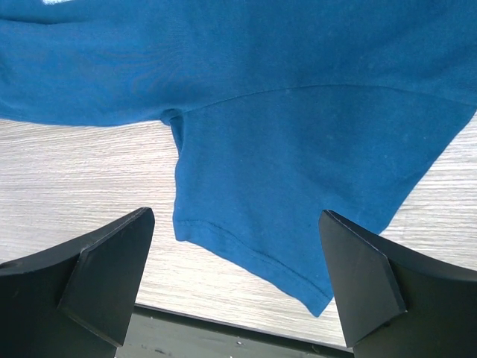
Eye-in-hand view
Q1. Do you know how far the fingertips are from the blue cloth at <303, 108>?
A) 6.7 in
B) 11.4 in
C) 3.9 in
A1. C)

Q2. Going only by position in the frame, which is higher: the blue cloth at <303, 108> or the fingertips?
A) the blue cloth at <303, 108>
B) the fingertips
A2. A)

